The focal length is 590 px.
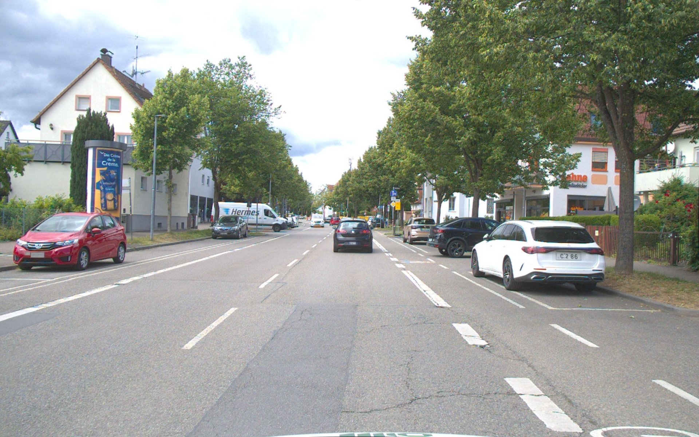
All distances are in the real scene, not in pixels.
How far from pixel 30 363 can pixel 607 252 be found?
10.4m

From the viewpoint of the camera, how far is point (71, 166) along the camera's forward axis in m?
37.1

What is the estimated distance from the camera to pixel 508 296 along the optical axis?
37.5ft

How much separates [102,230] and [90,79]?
28.0m

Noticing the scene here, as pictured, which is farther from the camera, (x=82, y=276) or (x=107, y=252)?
(x=107, y=252)

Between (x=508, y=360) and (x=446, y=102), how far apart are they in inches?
958

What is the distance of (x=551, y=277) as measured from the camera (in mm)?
11802

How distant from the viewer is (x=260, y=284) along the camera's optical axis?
42.8 feet

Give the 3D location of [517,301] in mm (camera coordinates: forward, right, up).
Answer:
(10791, 2980, -1518)

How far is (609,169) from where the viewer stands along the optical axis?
4255cm

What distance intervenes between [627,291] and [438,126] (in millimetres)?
20908

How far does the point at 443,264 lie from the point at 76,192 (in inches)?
902

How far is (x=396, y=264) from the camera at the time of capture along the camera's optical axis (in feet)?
62.4

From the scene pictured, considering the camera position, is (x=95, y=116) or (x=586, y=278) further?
(x=95, y=116)

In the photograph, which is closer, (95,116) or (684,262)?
(684,262)

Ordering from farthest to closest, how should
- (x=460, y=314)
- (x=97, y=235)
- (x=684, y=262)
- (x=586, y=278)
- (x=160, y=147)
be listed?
1. (x=160, y=147)
2. (x=684, y=262)
3. (x=97, y=235)
4. (x=586, y=278)
5. (x=460, y=314)

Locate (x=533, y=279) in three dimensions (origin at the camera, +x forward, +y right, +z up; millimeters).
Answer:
(12048, 3653, -1257)

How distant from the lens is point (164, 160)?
32.1m

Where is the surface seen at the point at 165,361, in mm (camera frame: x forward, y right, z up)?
(6293, -2028, -1493)

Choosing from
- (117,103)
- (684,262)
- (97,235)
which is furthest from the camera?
(117,103)

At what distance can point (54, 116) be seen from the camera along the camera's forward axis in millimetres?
40017

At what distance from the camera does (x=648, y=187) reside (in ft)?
116

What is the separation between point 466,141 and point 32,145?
27.0 m
